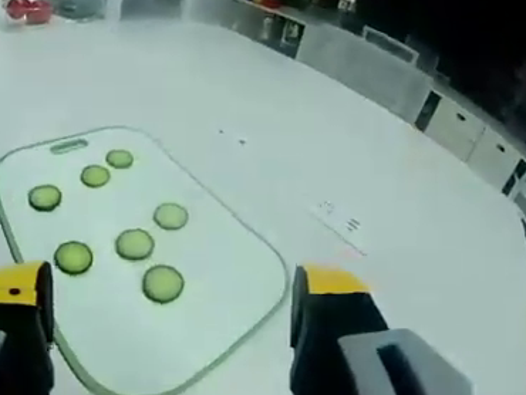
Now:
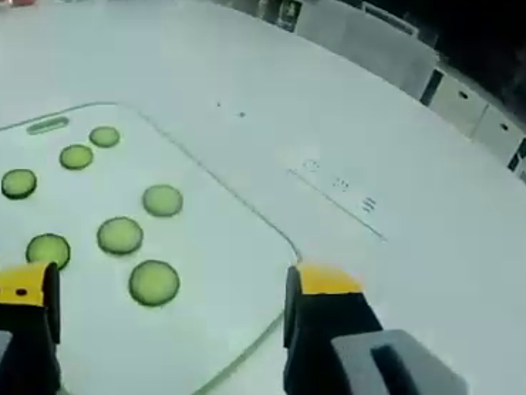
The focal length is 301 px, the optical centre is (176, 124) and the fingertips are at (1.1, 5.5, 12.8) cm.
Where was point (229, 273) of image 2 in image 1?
[227, 278]
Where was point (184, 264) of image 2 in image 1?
[188, 269]
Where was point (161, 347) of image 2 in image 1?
[168, 335]
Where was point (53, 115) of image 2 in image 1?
[73, 137]
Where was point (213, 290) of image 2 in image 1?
[214, 290]
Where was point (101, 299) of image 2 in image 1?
[118, 296]
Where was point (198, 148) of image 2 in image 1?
[202, 172]
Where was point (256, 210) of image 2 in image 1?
[251, 227]
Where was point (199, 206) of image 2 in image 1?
[203, 222]
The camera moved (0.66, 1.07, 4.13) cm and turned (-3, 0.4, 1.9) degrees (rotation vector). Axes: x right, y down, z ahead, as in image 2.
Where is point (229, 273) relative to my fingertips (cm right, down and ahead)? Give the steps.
Same point in image 1: (227, 278)
Lens distortion: too large to triangulate
Depth by eye ≈ 19.1 cm
Right of the camera ≈ 3.7 cm
Down from the camera ≈ 10.5 cm
Offset = (right, down, depth) − fingertips = (3.7, 10.5, 19.1) − (1.1, 5.5, 12.8) = (2.6, 5.0, 6.3) cm
If I closed now, would that point be between the fingertips? no
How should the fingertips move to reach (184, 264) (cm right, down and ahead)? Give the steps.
Same point in image 1: (188, 269)
Lens distortion: too large to triangulate
Depth by eye ≈ 19.2 cm
Right of the camera ≈ 0.6 cm
Down from the camera ≈ 9.7 cm
Offset = (right, down, depth) − fingertips = (0.6, 9.7, 19.2) − (1.1, 5.5, 12.8) = (-0.5, 4.2, 6.4) cm
If I closed now, would that point be between the fingertips? no
